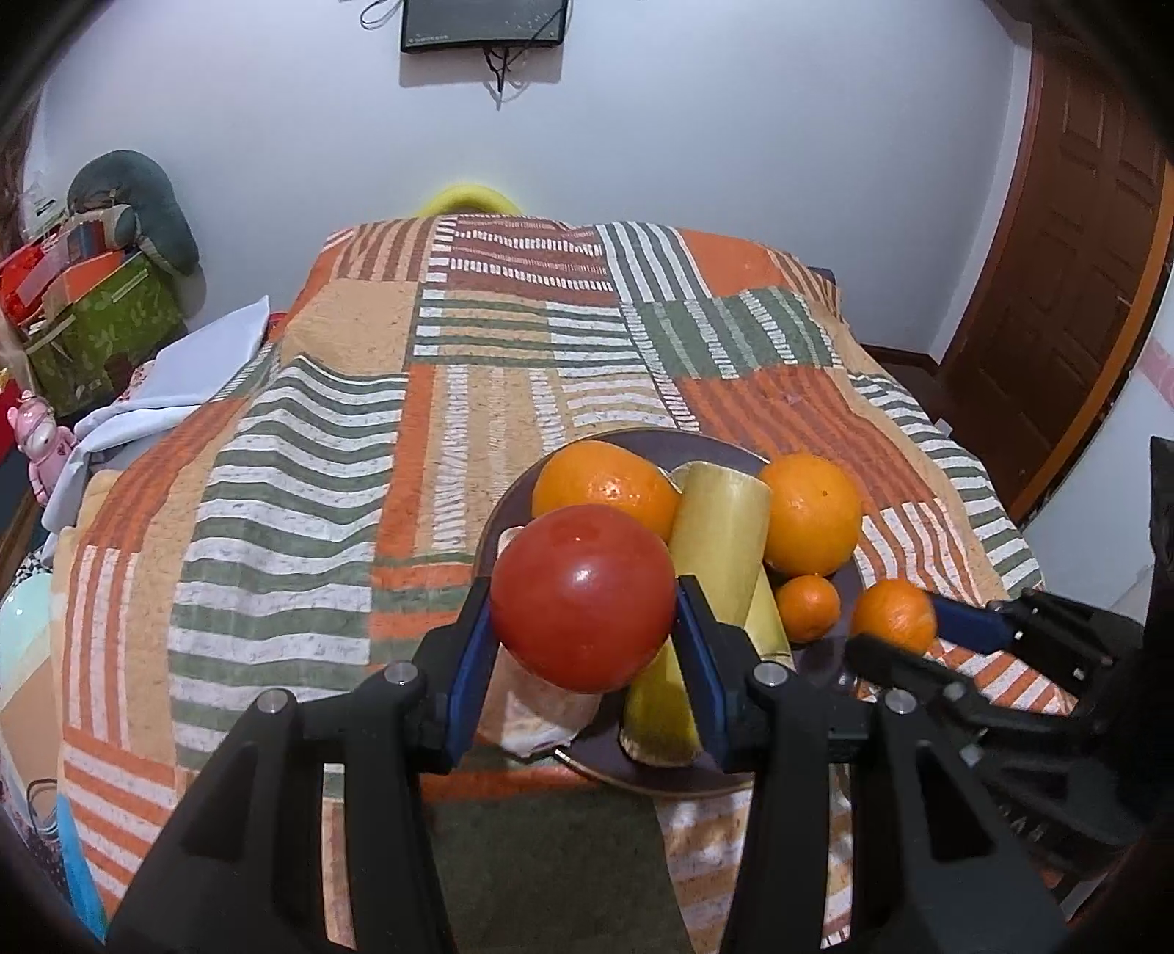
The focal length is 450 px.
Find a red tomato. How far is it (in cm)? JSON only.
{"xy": [585, 588], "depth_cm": 9.3}
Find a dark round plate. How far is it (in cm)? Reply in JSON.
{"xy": [596, 753], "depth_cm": 14.6}
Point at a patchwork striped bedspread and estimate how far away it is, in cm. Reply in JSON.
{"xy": [299, 531], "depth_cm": 19.9}
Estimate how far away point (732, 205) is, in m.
1.162
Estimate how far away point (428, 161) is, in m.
0.928
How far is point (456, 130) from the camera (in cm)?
88.4
